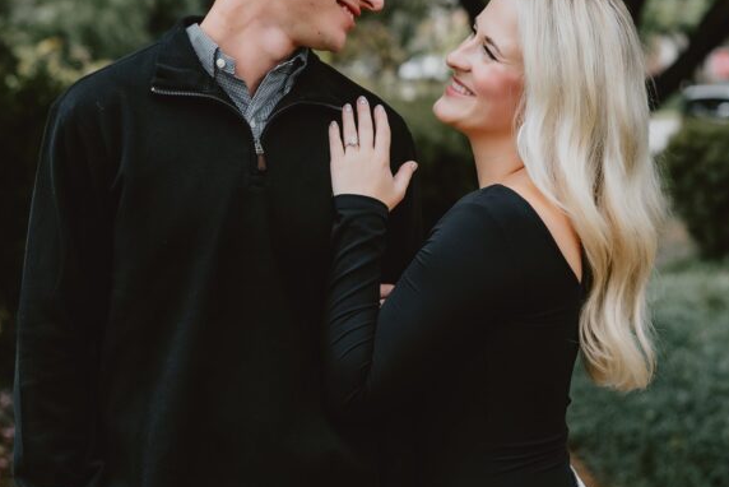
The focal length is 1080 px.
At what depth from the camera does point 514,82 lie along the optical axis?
89.0 inches

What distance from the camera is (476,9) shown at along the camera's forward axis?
10.5 meters

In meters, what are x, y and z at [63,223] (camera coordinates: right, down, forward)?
(-0.58, -0.04, 2.06)

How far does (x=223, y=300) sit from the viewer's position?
2.04m

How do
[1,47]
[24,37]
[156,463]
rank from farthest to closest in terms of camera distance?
[24,37]
[1,47]
[156,463]

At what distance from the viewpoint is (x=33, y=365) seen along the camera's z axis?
2086 millimetres

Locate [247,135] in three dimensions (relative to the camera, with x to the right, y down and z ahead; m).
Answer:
(-0.23, -0.21, 2.10)

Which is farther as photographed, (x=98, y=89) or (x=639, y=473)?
(x=639, y=473)

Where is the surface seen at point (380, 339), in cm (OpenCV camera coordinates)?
(3, 18, 202)

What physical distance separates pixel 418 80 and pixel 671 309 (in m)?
14.8

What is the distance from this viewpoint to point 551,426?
2227 millimetres

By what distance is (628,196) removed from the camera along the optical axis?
2.23m

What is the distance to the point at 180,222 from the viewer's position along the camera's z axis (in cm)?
203

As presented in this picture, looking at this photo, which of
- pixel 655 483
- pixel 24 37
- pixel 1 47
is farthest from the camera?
pixel 24 37

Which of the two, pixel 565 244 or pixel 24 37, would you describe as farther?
pixel 24 37

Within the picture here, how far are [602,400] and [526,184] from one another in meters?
4.77

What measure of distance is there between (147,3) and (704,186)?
47.5 ft

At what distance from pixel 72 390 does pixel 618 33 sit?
1.32 meters

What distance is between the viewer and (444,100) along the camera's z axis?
237 cm

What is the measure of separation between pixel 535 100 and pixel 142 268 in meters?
0.85

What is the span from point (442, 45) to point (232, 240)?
94.5ft

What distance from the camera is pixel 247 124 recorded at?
2.11 m
